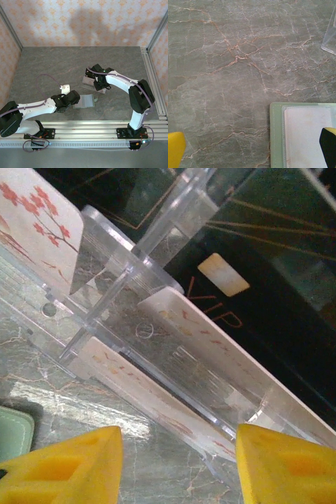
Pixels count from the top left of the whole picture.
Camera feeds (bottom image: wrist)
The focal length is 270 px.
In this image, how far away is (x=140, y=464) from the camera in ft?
0.497

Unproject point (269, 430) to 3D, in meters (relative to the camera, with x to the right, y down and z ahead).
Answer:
(0.031, 0.029, 0.082)

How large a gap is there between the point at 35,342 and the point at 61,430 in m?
0.048

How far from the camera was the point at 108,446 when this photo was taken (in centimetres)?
7.8

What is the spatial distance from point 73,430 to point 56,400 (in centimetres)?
1.9

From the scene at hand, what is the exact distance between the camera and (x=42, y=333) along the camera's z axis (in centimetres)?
13.1

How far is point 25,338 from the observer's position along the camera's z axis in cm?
13.1

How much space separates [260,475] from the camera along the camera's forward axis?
6.8 centimetres

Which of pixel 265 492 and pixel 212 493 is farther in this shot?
pixel 212 493

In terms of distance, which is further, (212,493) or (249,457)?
(212,493)

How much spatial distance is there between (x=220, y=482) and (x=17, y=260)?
15.8 cm

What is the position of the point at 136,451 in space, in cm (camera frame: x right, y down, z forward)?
(-1.7, 6.3, 15.0)

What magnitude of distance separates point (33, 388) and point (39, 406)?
0.034 ft

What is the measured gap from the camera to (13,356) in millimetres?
133

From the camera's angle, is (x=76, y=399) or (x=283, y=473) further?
(x=76, y=399)

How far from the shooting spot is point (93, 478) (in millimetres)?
65

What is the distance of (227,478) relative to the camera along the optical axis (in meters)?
0.158
